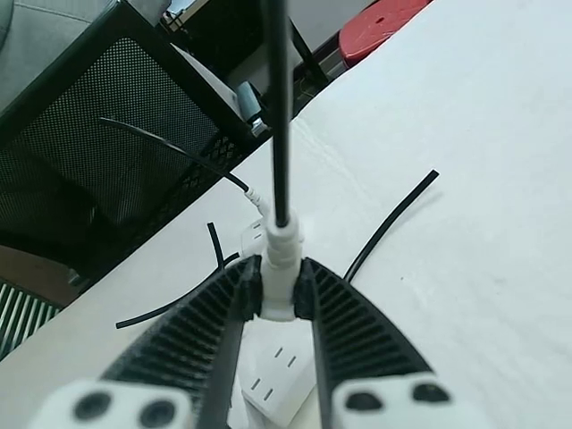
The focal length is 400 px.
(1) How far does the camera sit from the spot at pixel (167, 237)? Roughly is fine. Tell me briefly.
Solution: About 46 cm.
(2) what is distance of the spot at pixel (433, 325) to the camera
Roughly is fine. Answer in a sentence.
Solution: It's 23 cm away.
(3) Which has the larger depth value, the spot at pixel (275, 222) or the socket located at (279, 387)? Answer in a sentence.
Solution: The socket located at (279, 387), it's more distant.
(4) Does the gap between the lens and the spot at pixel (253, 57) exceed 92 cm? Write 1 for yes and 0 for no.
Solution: 1
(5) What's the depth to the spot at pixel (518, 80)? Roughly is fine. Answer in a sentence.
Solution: The spot at pixel (518, 80) sits about 30 cm away.
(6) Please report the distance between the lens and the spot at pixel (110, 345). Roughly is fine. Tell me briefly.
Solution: 39 cm or so.
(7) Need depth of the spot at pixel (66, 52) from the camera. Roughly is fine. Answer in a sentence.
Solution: The depth is 50 cm.
